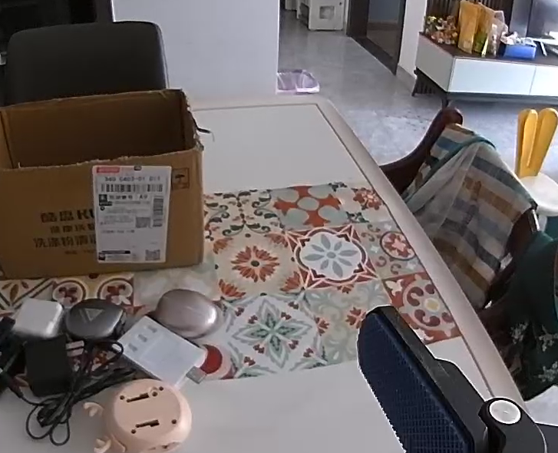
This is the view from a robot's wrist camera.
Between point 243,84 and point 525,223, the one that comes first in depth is point 525,223.
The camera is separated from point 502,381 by 43 centimetres.
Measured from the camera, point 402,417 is 9 centimetres away.
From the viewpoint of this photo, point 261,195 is 64 centimetres away.
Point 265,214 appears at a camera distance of 61 centimetres.
